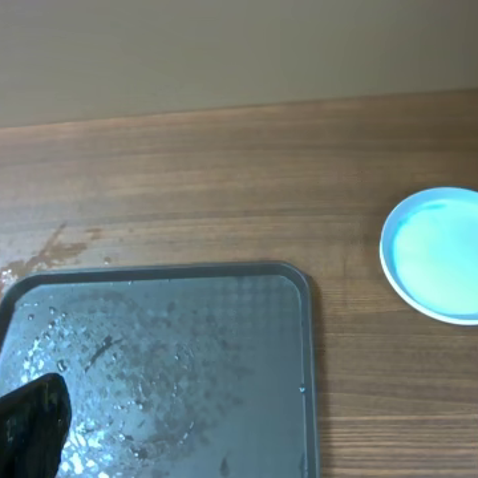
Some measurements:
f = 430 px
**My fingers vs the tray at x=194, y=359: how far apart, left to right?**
0.099 metres left

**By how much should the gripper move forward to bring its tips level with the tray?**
0.329 metres

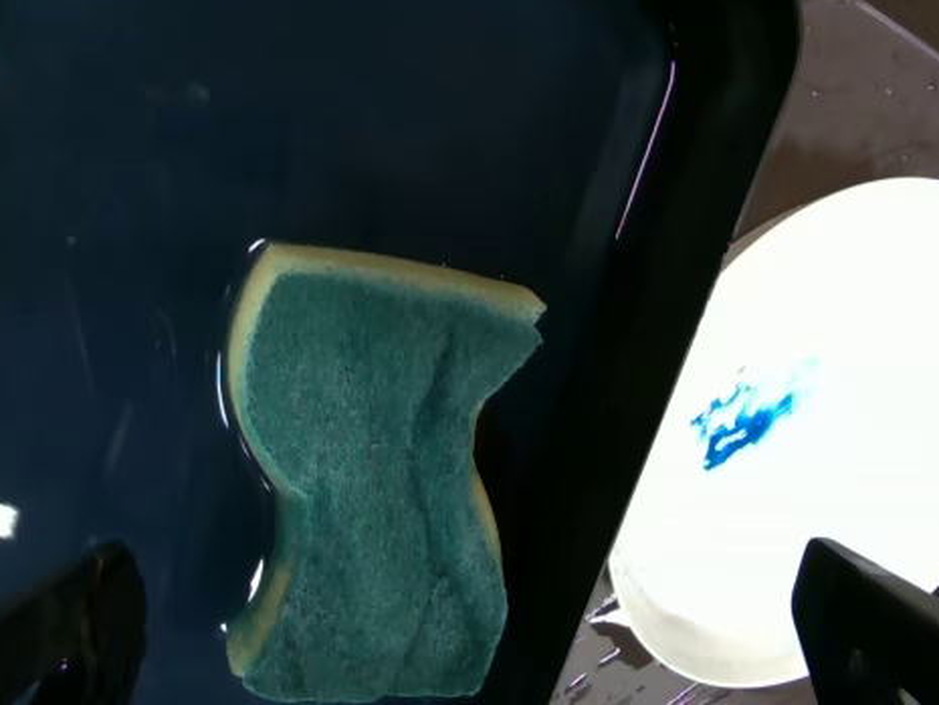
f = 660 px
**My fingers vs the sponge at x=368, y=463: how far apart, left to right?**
0.023 metres left

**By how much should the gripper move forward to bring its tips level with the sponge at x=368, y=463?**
0.053 metres

